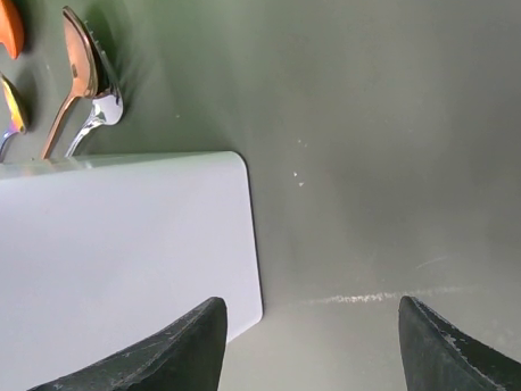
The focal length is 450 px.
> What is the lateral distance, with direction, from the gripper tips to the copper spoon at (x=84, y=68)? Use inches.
Roughly 5.0 inches left for the copper spoon at (x=84, y=68).
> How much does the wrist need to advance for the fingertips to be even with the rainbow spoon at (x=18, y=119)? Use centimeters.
Looks like 18.0 centimeters.
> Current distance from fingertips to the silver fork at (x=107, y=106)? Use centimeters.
18.3 centimeters in a straight line.
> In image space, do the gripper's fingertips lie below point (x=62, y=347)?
Nope.
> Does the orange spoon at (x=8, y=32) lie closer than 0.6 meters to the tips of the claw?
Yep
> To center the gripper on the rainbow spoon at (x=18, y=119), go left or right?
Left, no doubt.
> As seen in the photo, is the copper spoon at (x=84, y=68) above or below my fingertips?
The copper spoon at (x=84, y=68) appears above the fingertips in the photo.
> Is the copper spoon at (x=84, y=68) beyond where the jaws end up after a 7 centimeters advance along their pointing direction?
Yep
